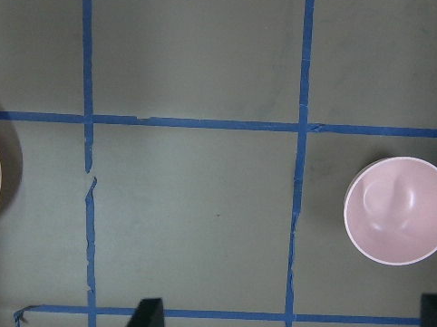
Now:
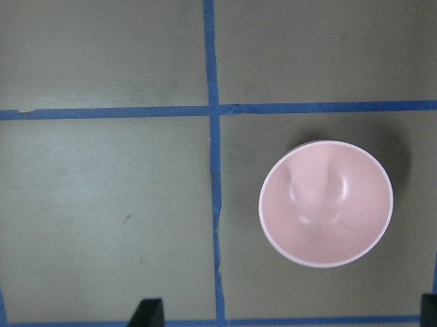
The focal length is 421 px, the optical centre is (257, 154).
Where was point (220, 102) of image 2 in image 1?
[308, 121]
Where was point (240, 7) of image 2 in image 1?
[333, 44]
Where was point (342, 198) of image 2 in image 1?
[408, 209]
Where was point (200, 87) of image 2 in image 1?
[293, 107]
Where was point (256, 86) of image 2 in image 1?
[339, 109]
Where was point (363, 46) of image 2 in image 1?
[430, 82]
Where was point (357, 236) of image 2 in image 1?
[419, 242]
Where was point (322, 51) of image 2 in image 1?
[397, 84]
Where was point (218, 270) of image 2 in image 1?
[291, 268]
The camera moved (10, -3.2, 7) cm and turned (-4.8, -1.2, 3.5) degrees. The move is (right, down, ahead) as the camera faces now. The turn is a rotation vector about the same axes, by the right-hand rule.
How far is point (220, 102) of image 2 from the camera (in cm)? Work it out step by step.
Match in image 1: (308, 121)
Lens distortion: small
With the camera's turn undone = (308, 121) rotated by (4.8, 1.2, -3.5) degrees = (314, 82)
Shift in x = 314 - 220 = 94 px
Pixels from centre = 314 - 257 = 57 px
Depth = (focal length * move right - pixels from centre * move ahead) / shift = (421 * 10 - 57 * 7) / 94 = (4210 - 399) / 94 = 3811 / 94 = 40.5 cm
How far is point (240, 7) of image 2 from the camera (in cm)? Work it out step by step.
Match in image 1: (333, 44)
Lens distortion: small
With the camera's turn undone = (333, 44) rotated by (4.8, 1.2, -3.5) degrees = (336, 0)
Shift in x = 336 - 240 = 96 px
Pixels from centre = 336 - 257 = 79 px
Depth = (focal length * move right - pixels from centre * move ahead) / shift = (421 * 10 - 79 * 7) / 96 = (4210 - 553) / 96 = 3657 / 96 = 38.1 cm
